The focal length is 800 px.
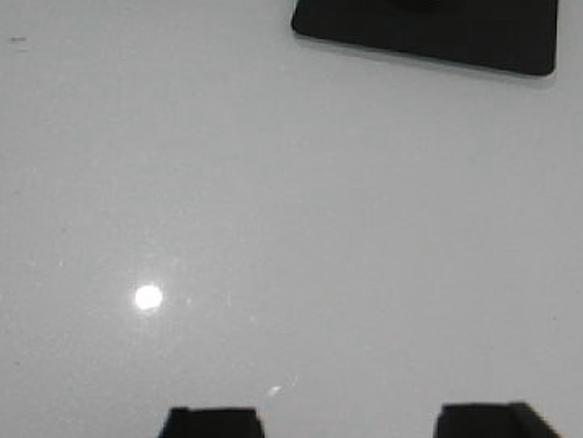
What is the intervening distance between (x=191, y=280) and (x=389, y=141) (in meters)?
0.140

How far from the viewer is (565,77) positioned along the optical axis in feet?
1.600

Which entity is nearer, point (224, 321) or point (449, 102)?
point (224, 321)

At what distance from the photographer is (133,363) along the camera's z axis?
1.189 ft

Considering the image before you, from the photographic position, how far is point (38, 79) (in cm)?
47.2

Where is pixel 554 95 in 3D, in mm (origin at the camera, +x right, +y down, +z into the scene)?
(157, -74, 478)

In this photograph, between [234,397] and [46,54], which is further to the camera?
[46,54]

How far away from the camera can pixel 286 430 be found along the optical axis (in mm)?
344

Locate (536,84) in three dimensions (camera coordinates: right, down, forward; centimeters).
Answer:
(14.8, -8.1, 48.4)

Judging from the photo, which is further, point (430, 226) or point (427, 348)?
point (430, 226)

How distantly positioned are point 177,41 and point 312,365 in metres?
0.233

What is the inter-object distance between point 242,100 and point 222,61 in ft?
0.115

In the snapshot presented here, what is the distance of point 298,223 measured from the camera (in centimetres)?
41.4

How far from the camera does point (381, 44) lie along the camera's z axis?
1.632 feet

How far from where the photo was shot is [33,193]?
0.421 metres

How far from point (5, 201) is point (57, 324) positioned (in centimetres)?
8.0

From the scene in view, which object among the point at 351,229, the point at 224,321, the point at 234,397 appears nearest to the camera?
the point at 234,397

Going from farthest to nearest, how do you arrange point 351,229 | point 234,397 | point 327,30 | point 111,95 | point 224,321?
point 327,30 > point 111,95 > point 351,229 > point 224,321 > point 234,397

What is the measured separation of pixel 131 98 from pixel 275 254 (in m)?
0.135

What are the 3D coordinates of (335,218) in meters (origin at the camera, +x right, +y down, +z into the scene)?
(0.023, 0.000, 0.416)

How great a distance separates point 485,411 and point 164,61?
0.409 meters

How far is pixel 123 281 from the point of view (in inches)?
15.31

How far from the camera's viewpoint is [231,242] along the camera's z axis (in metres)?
0.405
